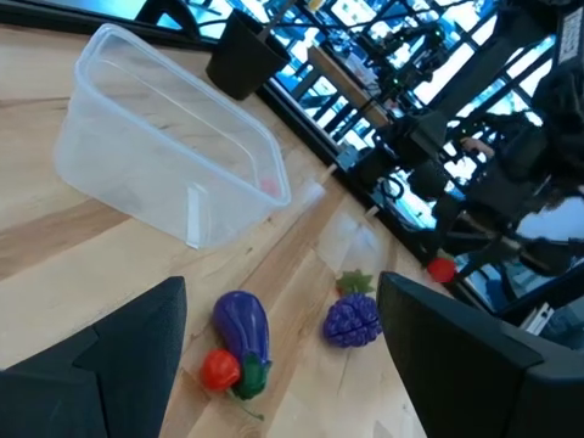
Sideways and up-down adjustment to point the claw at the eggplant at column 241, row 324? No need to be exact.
Left by 1 cm and down by 10 cm.
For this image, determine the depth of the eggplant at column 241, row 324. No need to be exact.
27 cm.
